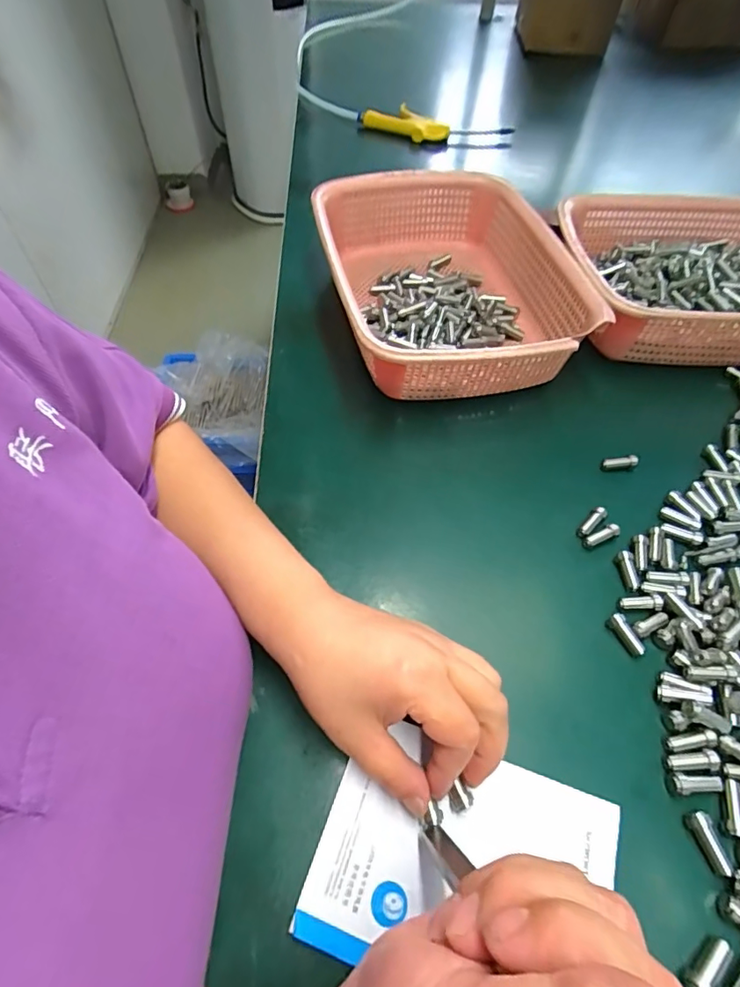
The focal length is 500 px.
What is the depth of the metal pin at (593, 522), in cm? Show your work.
Edges: (604, 508), (578, 537)
Actual span ≈ 2.9 cm
Span in pixels = √((604 − 578)² + (537 − 508)²) = 39 px
Depth = focal length × actual span ÷ span in pixels = 500 × 2.9 ÷ 39 = 37.2 cm
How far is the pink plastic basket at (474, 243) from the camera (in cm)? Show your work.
Edges: (339, 299), (605, 301)
Actual span ≈ 25.6 cm
Span in pixels = √((605 − 339)² + (301 − 299)²) = 266 px
Depth = focal length × actual span ÷ span in pixels = 500 × 25.6 ÷ 266 = 48.1 cm
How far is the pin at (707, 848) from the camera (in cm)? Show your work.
Edges: (692, 812), (730, 878)
Actual span ≈ 3.8 cm
Span in pixels = √((730 − 692)² + (878 − 812)²) = 76 px
Depth = focal length × actual span ÷ span in pixels = 500 × 3.8 ÷ 76 = 25.0 cm
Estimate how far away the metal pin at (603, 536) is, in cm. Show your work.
Edges: (583, 545), (619, 526)
Actual span ≈ 2.9 cm
Span in pixels = √((619 − 583)² + (545 − 526)²) = 41 px
Depth = focal length × actual span ÷ span in pixels = 500 × 2.9 ÷ 41 = 35.4 cm
